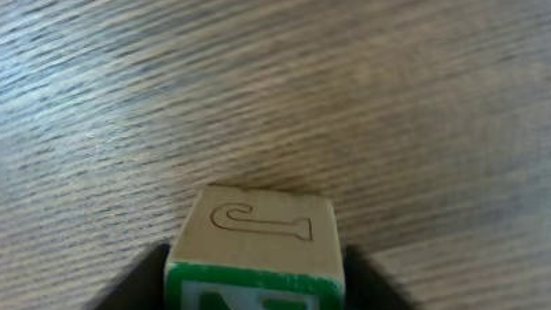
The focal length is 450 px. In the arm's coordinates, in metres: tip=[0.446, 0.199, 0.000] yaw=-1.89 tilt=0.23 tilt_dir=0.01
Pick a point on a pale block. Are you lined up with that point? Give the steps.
Pale block: at (254, 279)
Going straight down, the gripper lands at: (254, 264)
Offset right in the picture ≈ 0.002 m
Offset up in the picture ≈ 0.010 m (as if seen from straight overhead; perspective puts the point's pixel below the landing spot)
Picture right, in the arm's axes = (cos(yaw), sin(yaw)) = (cos(-1.89), sin(-1.89)) = (-0.314, -0.949)
Picture up, in the arm's axes = (-sin(yaw), cos(yaw)) = (0.949, -0.314)
Move = offset right × picture right + offset up × picture up = 0.002 × (-0.314, -0.949) + 0.010 × (0.949, -0.314) = (0.009, -0.005) m
Goal = tip + move = (0.446, 0.199) + (0.009, -0.005) = (0.455, 0.194) m
Distance to move = √(0.009² + (-0.005)²) = 0.010 m
Lined up (within 0.02 m)? 0.010 < 0.02, so yes
